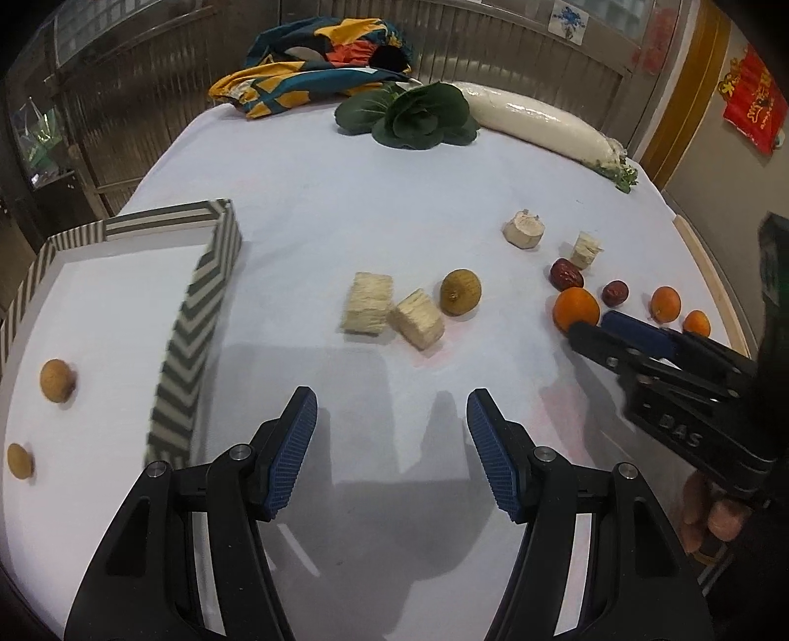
[request] How wide does the hand have to open to take the brown round fruit seen at (x=461, y=288), in mm? Use a full sentence.
[reply] The brown round fruit seen at (x=461, y=288) is approximately 23 mm in width.
[request] How far do you reckon the striped tray seen at (x=176, y=395) is from the brown round fruit seen at (x=461, y=288), in mm? Use a full sentence.
[reply] Taking depth into account, the striped tray seen at (x=176, y=395) and the brown round fruit seen at (x=461, y=288) are 151 mm apart.
[request] Which is at a greater distance from the camera, the brown round fruit seen at (x=461, y=288) or the striped tray? Use a full sentence.
[reply] Between the brown round fruit seen at (x=461, y=288) and the striped tray, the one lying at greater depth is the brown round fruit.
